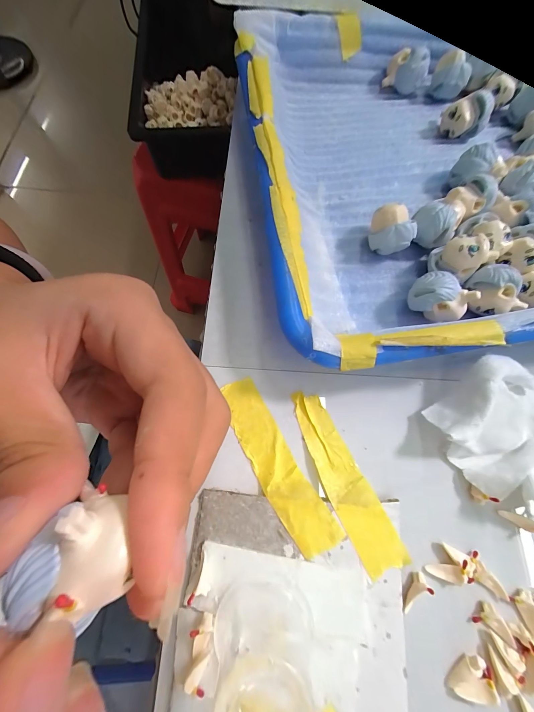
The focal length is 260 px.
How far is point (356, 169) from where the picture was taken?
0.175m

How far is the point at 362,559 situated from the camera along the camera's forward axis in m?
0.112

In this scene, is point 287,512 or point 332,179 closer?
point 287,512

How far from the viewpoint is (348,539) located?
0.114 metres

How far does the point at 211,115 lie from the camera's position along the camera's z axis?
42.6cm

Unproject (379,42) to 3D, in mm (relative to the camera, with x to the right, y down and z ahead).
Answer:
(84, -233, 195)

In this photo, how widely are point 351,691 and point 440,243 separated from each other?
0.208 metres

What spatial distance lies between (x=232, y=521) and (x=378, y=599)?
2.71 inches

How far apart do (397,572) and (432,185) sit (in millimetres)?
223

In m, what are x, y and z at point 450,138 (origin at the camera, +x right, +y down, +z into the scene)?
(0.130, -0.155, 0.187)

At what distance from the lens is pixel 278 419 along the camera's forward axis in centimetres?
13.3

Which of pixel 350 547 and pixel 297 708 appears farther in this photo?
pixel 350 547

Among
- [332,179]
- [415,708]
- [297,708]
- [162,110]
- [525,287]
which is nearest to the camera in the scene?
[297,708]

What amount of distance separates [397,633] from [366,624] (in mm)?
15

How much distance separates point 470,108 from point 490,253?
0.379 ft

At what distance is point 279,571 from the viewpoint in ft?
0.356

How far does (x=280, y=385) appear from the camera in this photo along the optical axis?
0.451 ft

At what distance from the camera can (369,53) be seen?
0.197 meters

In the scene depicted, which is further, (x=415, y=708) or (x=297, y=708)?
(x=415, y=708)

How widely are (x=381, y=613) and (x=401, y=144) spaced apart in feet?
0.884

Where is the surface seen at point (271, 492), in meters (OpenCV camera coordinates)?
(0.002, 0.063, 0.120)

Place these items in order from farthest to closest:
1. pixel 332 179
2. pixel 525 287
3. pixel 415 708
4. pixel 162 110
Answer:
pixel 162 110 → pixel 332 179 → pixel 525 287 → pixel 415 708

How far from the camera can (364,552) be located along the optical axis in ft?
0.371
